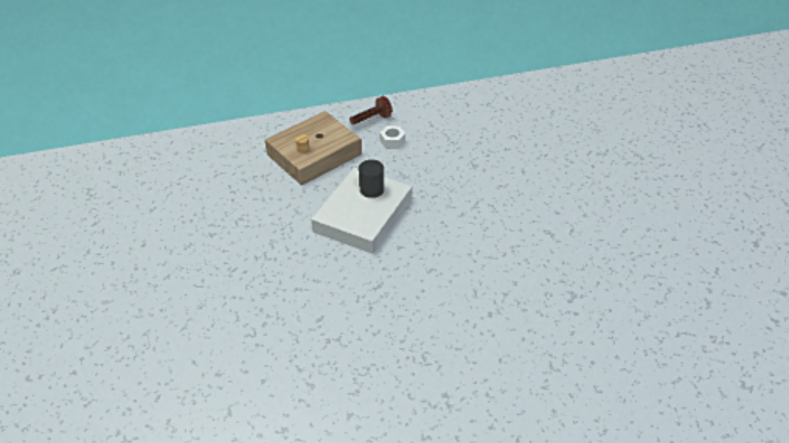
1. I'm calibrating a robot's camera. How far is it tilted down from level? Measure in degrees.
44
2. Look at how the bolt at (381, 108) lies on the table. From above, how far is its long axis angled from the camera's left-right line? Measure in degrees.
36
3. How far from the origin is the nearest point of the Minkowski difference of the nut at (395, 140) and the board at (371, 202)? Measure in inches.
2
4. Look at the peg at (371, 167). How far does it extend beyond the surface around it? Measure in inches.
1
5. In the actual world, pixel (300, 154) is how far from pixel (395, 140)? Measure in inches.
3
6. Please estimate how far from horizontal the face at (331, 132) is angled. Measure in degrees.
1
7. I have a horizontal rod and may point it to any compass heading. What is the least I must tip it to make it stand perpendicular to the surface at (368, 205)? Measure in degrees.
89
